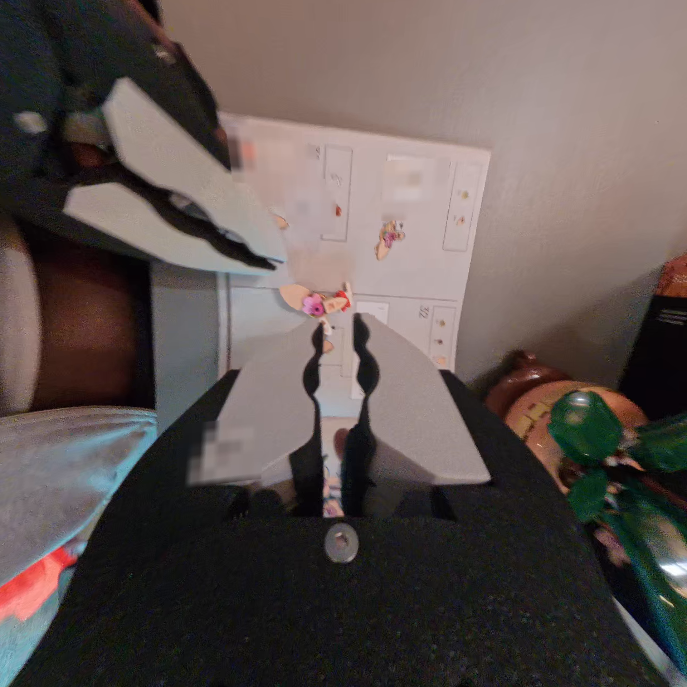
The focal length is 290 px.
### ok so the spot at (19, 97) and the booklet @ (409, 278), which one is further away from the camera in this shot
the booklet @ (409, 278)

### closer to camera: the brown pot @ (526, 386) or the spot at (128, 92)?
the spot at (128, 92)

### camera to the flower @ (316, 302) distance pls
(in mm)
197 mm

### the spot at (234, 35) or the black box @ (654, 353) nearer to camera
the spot at (234, 35)

